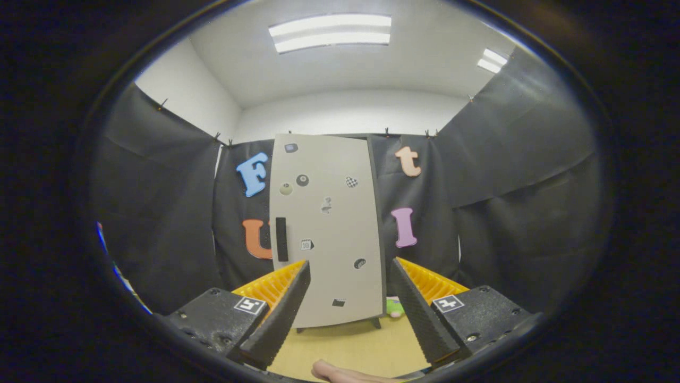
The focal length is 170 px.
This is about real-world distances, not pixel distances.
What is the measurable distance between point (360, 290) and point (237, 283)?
35.95 inches

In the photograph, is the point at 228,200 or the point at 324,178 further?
the point at 228,200

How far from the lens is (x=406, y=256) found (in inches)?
34.34

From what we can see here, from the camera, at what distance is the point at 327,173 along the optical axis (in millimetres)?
388

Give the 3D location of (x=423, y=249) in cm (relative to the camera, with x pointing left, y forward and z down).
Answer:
(-44.5, 88.0, 33.3)

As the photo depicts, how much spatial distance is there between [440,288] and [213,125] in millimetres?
2171

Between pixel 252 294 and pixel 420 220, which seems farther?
pixel 420 220

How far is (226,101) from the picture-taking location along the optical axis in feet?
4.684

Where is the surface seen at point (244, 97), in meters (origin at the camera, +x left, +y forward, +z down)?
(1.338, 1.640, -1.537)

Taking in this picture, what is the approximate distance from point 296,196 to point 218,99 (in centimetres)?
210.0

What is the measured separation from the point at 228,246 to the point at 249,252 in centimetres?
15.1

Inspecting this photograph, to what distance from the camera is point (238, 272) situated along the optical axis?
804 millimetres

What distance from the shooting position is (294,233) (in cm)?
32.8

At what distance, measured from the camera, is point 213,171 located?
0.949 metres

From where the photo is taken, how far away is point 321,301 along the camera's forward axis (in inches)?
11.42

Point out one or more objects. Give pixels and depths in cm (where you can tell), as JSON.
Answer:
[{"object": "bare tan wooden floor", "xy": [346, 345]}, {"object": "tall pale-grey shoe cabinet", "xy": [332, 234], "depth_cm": 34.2}, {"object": "black vertical bar handle", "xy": [281, 240], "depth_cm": 30.6}]

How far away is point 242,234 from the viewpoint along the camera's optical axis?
886 mm
